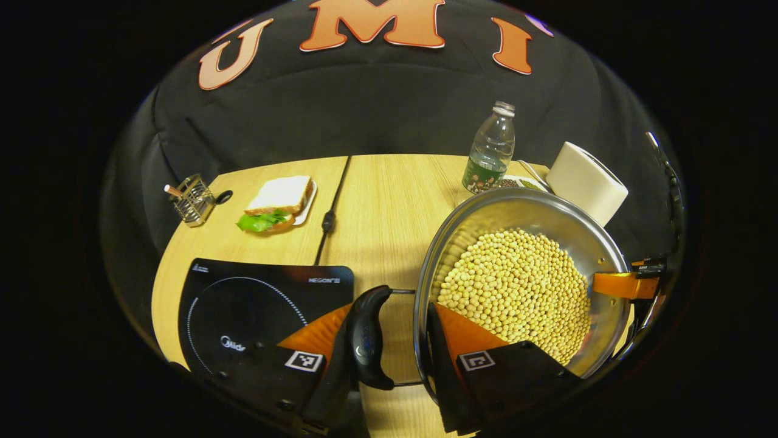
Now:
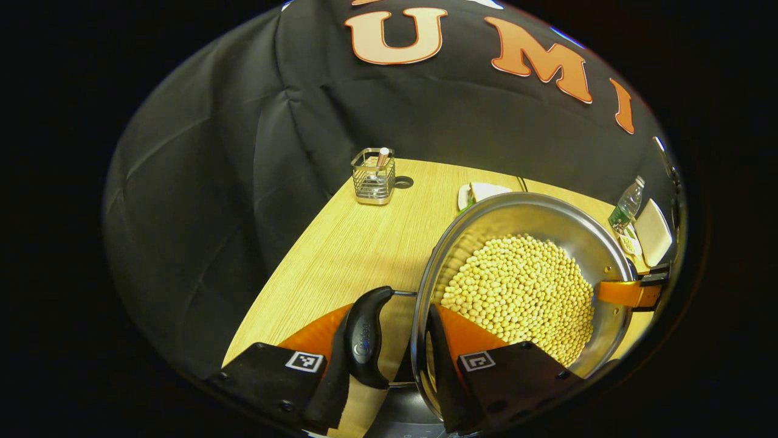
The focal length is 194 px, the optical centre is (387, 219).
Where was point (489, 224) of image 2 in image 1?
moved
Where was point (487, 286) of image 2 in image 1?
moved
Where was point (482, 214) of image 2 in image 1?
moved
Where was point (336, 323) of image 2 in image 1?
on the gripper
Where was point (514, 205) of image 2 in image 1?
moved
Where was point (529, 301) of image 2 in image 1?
moved
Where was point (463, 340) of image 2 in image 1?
on the gripper
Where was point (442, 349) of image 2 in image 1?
on the gripper
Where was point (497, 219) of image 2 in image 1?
moved
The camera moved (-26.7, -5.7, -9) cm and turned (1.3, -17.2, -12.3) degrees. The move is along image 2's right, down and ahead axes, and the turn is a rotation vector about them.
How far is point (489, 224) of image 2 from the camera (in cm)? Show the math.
Same point in image 1: it moved, so can't triangulate
Estimated depth ≈ 17.7 cm
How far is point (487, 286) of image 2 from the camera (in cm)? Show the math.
Same point in image 1: it moved, so can't triangulate
Estimated depth ≈ 15.2 cm
